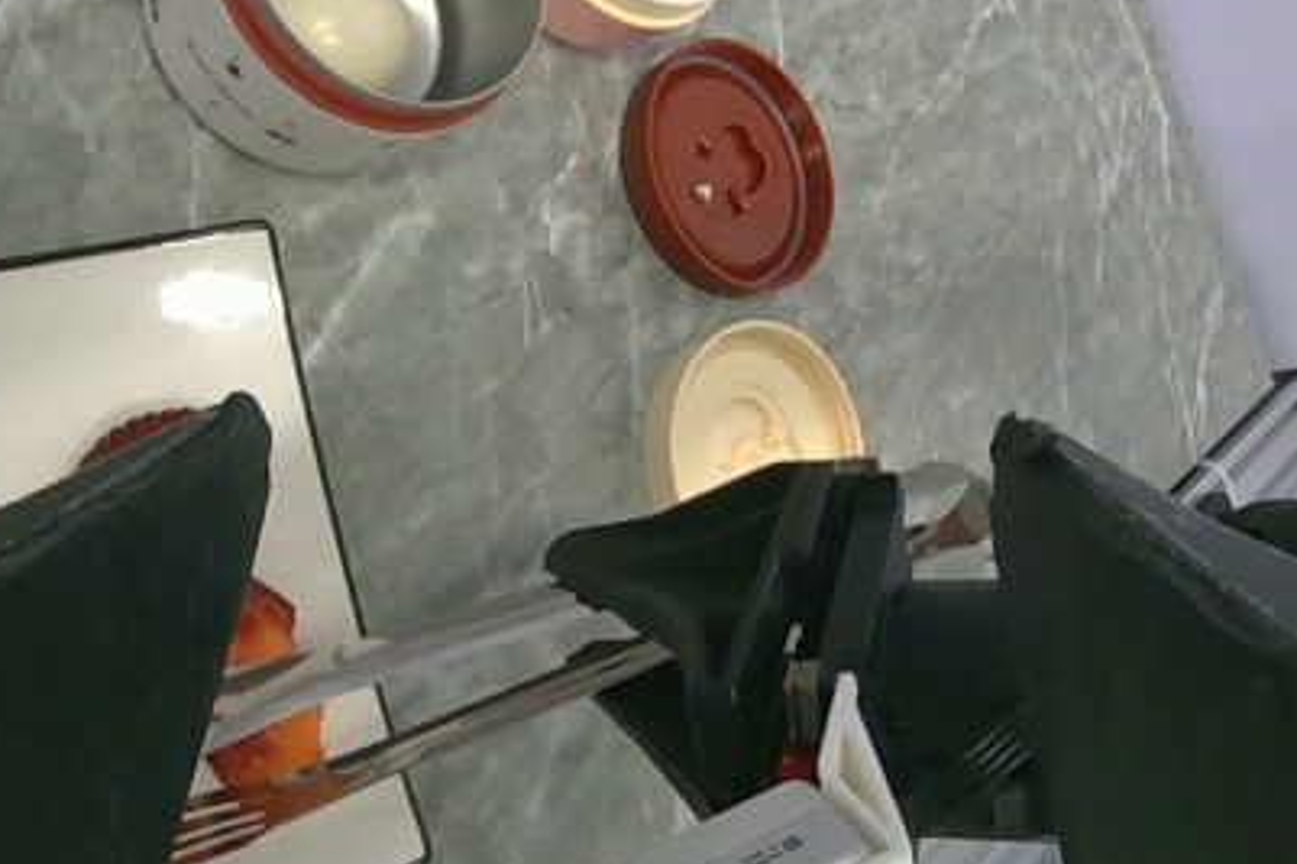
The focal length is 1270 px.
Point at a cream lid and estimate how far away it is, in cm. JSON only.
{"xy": [752, 415], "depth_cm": 56.2}
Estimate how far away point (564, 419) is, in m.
0.502
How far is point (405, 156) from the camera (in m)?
0.477
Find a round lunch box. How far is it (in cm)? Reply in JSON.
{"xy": [221, 40], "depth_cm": 37.9}
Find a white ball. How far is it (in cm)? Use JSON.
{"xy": [341, 21], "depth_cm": 40.4}
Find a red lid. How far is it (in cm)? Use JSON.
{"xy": [729, 163], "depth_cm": 58.0}
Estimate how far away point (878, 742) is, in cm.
25.7
